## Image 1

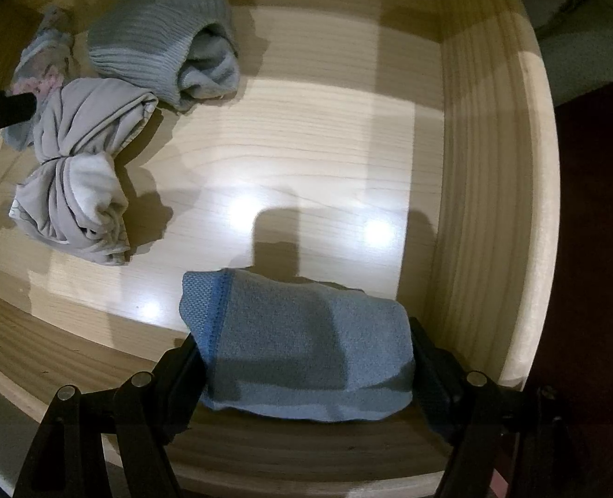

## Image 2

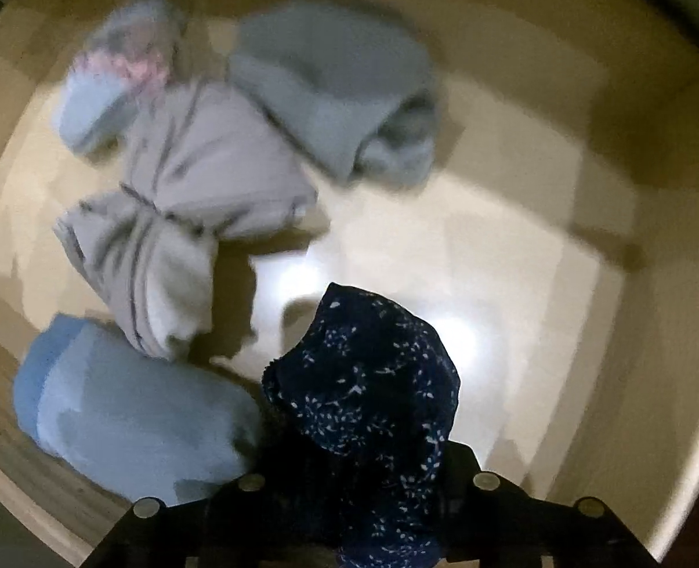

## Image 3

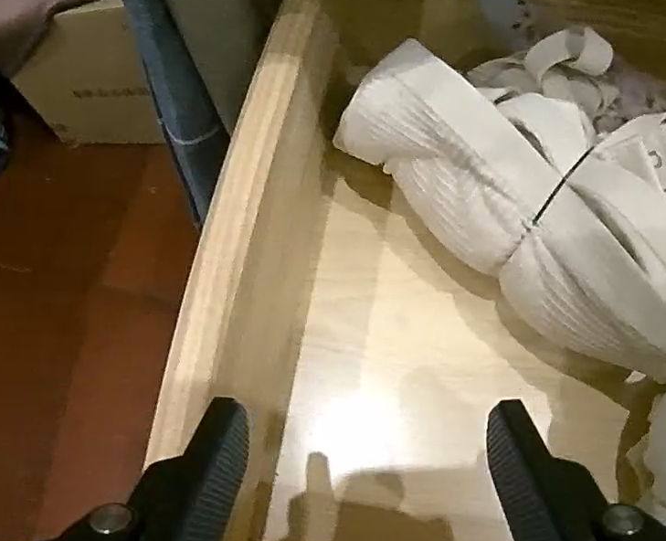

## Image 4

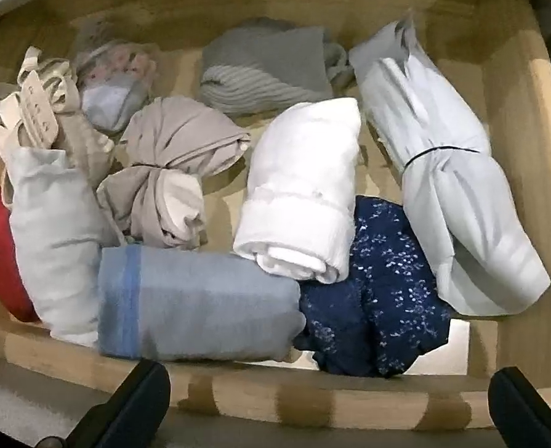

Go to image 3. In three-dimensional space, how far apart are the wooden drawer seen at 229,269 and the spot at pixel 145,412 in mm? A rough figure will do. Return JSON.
{"answer_mm": 427}
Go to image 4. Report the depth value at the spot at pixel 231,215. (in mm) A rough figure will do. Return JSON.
{"answer_mm": 221}
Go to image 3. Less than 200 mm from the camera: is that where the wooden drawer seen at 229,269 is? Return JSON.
{"answer": true}
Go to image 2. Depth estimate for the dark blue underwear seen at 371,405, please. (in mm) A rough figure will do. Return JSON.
{"answer_mm": 80}
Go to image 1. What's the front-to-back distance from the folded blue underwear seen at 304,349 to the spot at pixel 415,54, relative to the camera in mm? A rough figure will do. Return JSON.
{"answer_mm": 43}
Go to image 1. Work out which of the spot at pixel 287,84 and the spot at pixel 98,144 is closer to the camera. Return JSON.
{"answer": "spot at pixel 98,144"}
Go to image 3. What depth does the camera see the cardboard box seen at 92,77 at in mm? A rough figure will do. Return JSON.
{"answer_mm": 517}
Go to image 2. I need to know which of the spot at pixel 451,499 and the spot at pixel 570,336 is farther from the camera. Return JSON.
{"answer": "spot at pixel 570,336"}
